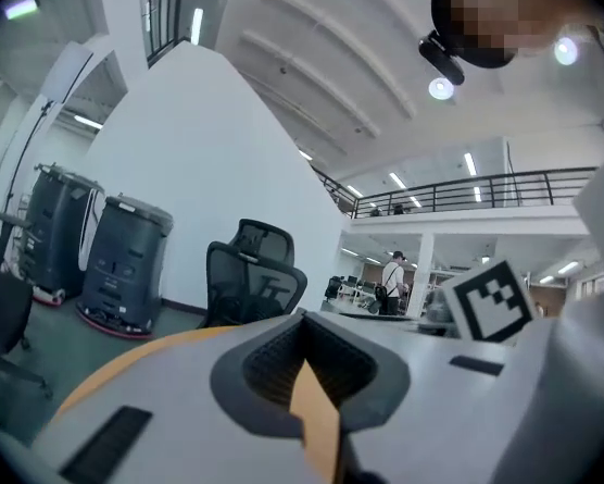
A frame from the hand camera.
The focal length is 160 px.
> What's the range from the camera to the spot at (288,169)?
The camera is separated from the spot at (288,169) by 238.4 centimetres.
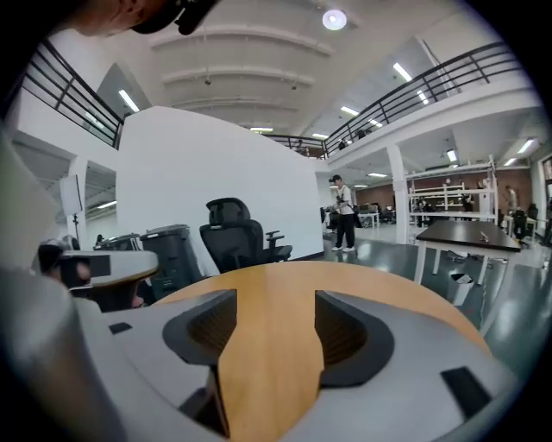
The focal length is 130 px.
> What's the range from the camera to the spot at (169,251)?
The camera is separated from the spot at (169,251) by 129.2 centimetres.
